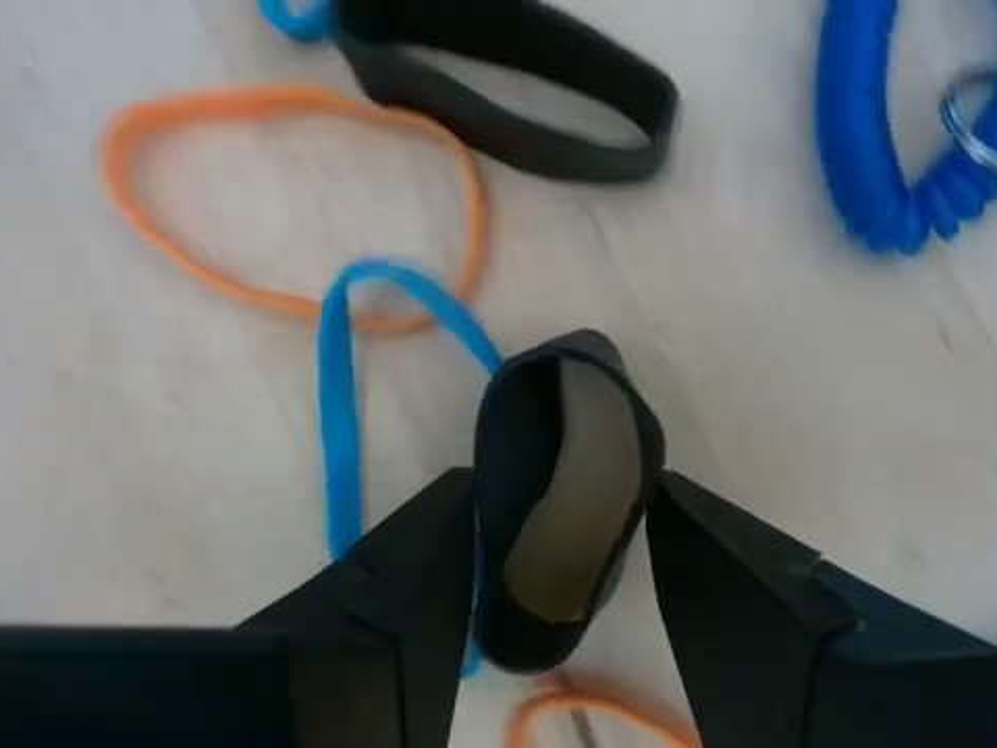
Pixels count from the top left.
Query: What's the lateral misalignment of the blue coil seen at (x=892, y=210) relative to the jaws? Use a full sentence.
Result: The horizontal offset in the image from the tool tip to the blue coil seen at (x=892, y=210) is 2 inches to the right.
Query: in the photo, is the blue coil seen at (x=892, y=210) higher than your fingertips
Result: Yes.
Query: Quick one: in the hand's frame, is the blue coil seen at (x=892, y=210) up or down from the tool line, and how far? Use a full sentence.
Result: On the wrist cam picture, the blue coil seen at (x=892, y=210) is away from where the fingers aim, vertically, by 2 inches up.
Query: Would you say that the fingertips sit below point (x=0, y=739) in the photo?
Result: No.
